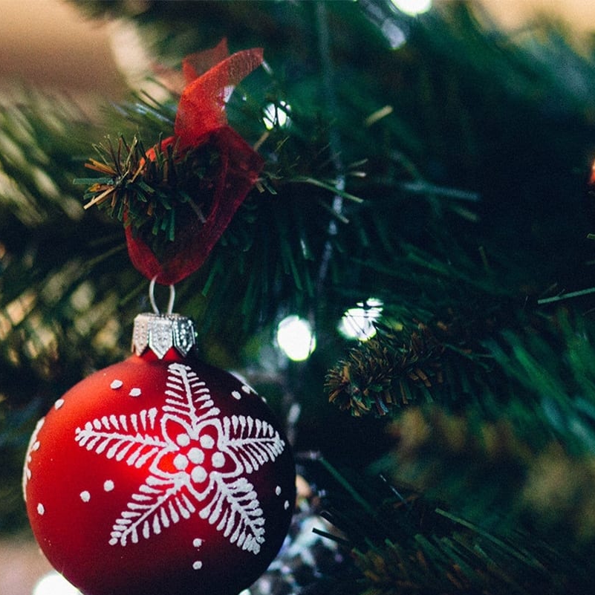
Prompt: The silver ornament cap at (163, 334), length end to end? Tell me briefly.
Response: close to 1.6cm

Prompt: camera to the silver ornament cap at (163, 334) distance pls
Tell me briefly.
Response: It's 22.8cm away.

